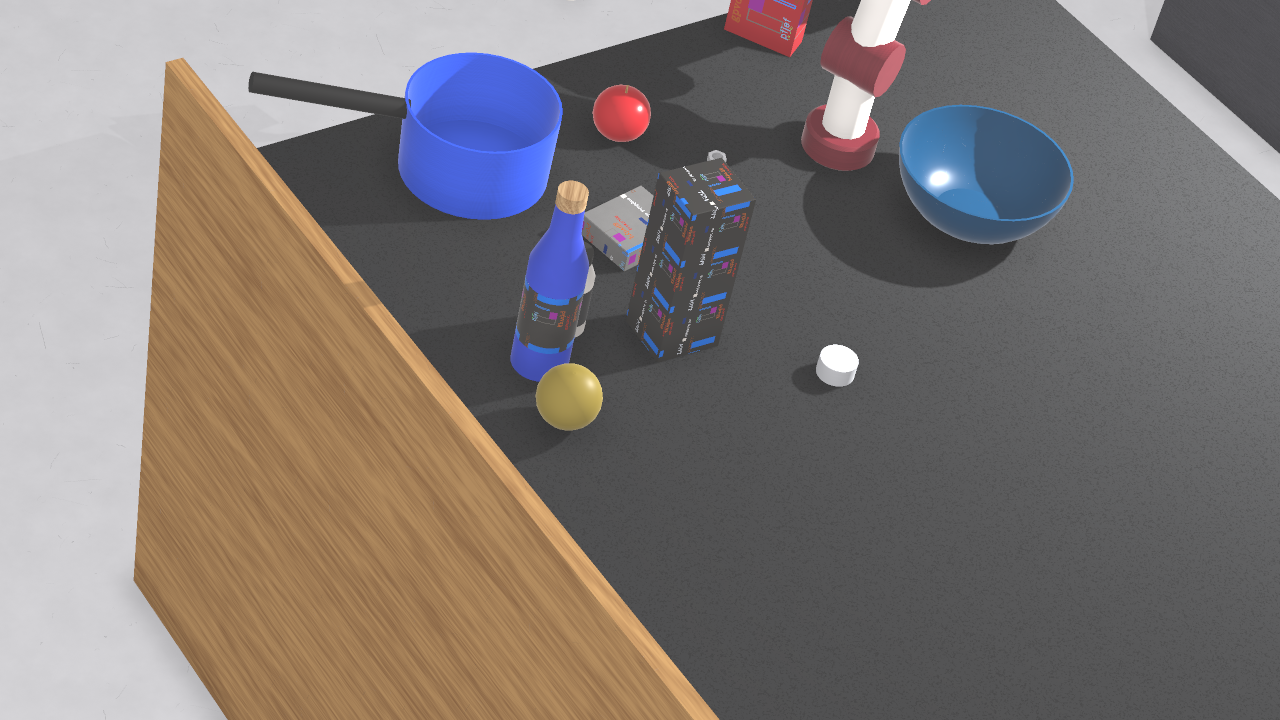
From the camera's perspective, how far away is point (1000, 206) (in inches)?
122.02

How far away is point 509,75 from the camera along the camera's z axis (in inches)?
118.27

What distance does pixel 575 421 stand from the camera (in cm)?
269.8

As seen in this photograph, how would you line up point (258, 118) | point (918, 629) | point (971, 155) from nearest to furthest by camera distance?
point (918, 629) → point (971, 155) → point (258, 118)

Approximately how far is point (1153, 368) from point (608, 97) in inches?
26.25

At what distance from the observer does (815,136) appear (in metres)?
3.088

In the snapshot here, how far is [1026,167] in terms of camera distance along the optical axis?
3106mm

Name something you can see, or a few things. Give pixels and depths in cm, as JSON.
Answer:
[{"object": "pot", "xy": [462, 117], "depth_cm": 304.6}, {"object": "box", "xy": [689, 259], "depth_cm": 273.2}]

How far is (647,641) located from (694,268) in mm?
511

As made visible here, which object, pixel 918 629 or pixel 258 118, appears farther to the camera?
pixel 258 118

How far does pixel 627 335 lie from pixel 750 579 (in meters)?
0.343

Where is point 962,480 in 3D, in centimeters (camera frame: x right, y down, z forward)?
(32.7, 12.2, 277.7)

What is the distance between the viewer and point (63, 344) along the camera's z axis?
3.638 m

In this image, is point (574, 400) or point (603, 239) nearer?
point (574, 400)

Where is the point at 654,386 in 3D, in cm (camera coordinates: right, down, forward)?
(1.5, 2.7, 280.0)

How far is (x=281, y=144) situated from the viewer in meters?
2.973

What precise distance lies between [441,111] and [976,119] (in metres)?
0.607

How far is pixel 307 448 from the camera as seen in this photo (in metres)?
2.809
